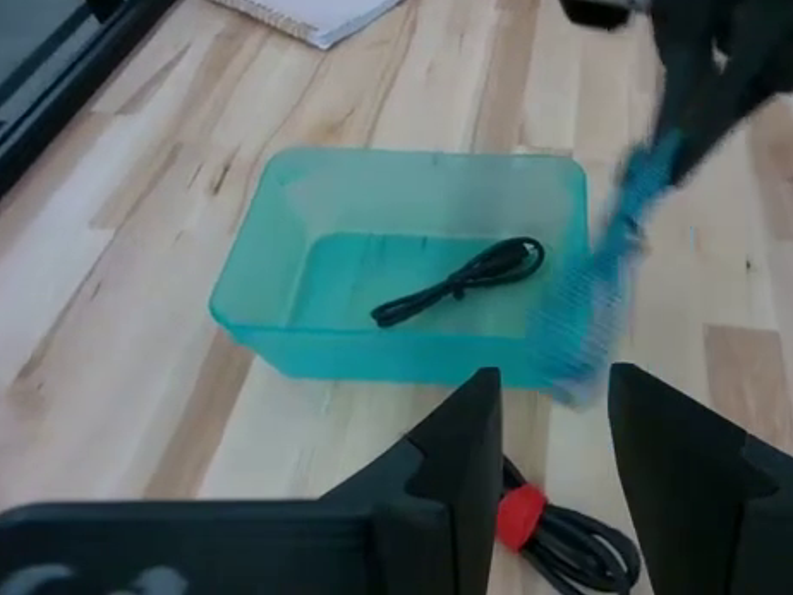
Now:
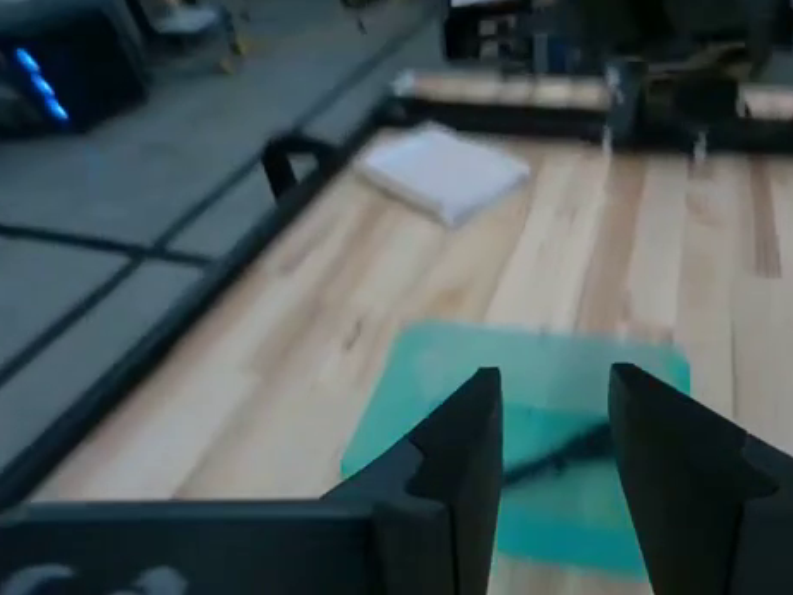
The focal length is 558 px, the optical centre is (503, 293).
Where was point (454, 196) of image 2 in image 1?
[326, 16]
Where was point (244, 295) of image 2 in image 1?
[79, 140]
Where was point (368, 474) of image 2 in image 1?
on the gripper
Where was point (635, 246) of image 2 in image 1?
[532, 65]
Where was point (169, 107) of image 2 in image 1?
out of view
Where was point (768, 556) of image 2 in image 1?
on the gripper
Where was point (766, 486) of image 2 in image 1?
on the gripper
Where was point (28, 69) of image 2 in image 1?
out of view
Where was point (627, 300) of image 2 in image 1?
[524, 123]
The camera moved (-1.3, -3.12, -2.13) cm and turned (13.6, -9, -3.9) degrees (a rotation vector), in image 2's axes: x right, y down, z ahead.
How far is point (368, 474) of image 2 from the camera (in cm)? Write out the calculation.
Match in image 1: it moves with the camera, so can't triangulate
Depth by eye: about 6.4 cm
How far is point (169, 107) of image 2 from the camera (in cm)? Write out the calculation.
Match in image 1: out of view, so can't triangulate
Depth by eye: about 296.1 cm
